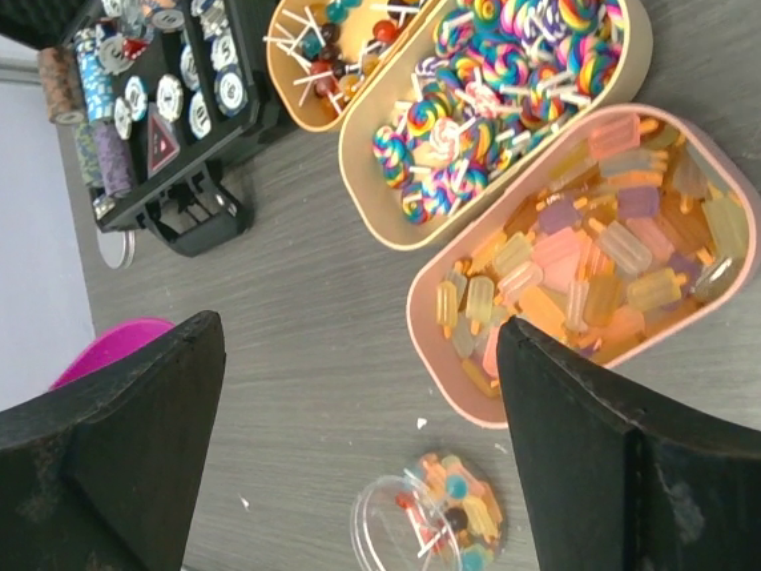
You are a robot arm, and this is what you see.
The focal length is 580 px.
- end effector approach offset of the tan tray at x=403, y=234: 7 in
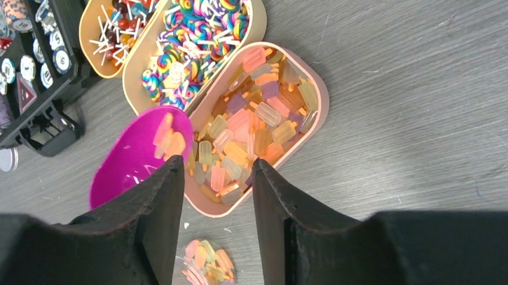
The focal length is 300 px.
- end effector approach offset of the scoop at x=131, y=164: 2 in
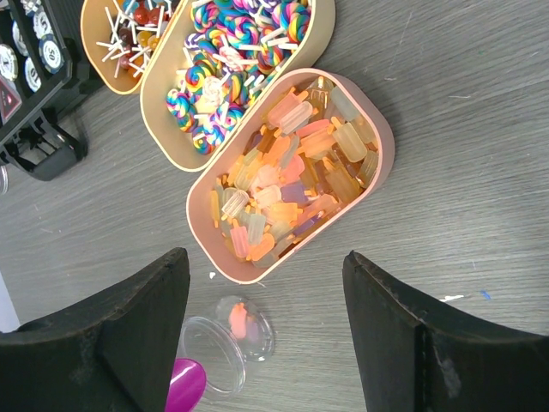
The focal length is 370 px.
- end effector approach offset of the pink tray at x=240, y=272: 4 in
